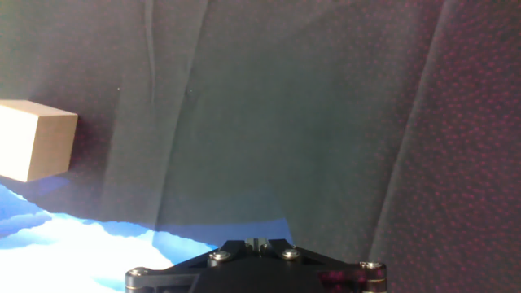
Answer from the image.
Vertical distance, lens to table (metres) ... 0.346
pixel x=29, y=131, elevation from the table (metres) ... 0.057
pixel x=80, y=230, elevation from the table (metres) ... 0.000
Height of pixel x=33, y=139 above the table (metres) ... 0.056
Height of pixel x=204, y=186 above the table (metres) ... 0.000
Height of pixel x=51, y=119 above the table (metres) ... 0.038
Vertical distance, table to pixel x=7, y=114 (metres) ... 0.058
